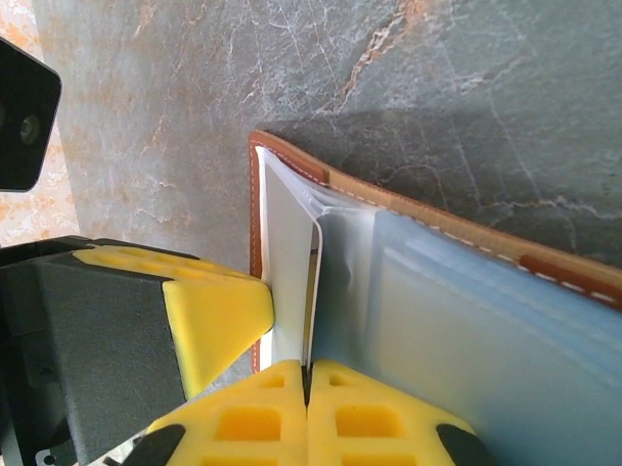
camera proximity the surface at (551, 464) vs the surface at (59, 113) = The surface at (551, 464)
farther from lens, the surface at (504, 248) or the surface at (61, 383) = The surface at (61, 383)
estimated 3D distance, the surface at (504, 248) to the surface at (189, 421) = 6.2 cm
